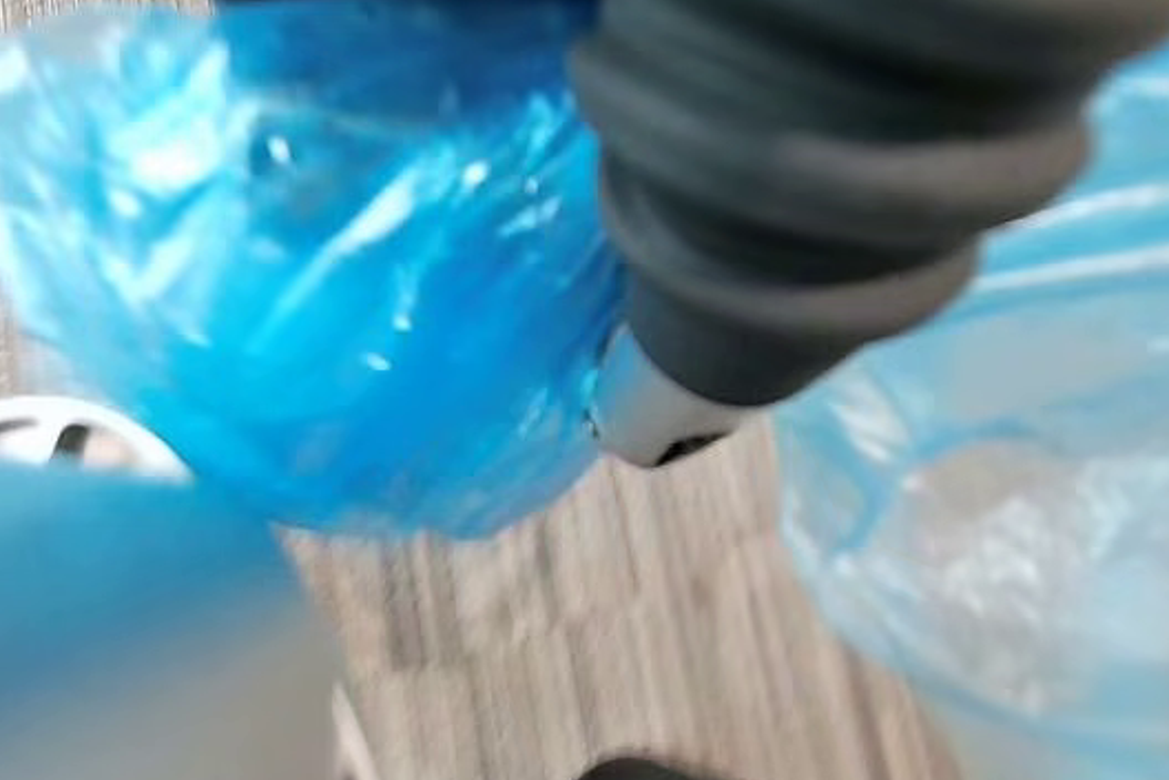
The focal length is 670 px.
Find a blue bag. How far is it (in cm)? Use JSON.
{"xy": [299, 227], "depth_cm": 8.7}
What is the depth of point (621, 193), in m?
0.070
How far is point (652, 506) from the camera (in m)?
0.743
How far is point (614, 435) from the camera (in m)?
0.106
